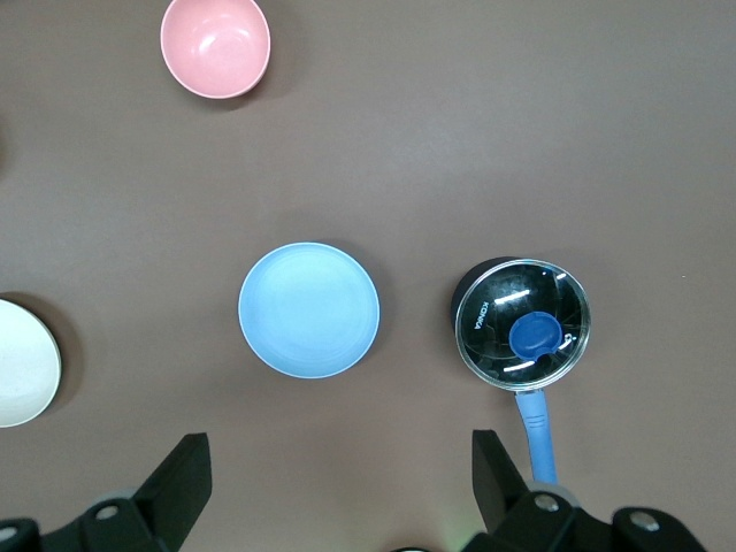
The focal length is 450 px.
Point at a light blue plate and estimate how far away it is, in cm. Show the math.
Location: (307, 305)
Endpoints: (238, 310), (378, 310)
Size in pixels = 378 - 238 = 140 px
Actual size: about 19.8 cm
Depth = focal length * actual size / size in pixels = 450 * 19.8 / 140 = 63.6 cm
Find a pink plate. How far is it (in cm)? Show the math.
Location: (215, 40)
Endpoints: (161, 49), (269, 49)
Size in pixels = 269 - 161 = 108 px
Actual size: about 13.2 cm
Depth = focal length * actual size / size in pixels = 450 * 13.2 / 108 = 55.0 cm
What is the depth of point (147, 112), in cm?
60.7
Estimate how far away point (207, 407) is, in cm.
67.8
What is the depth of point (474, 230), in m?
0.62
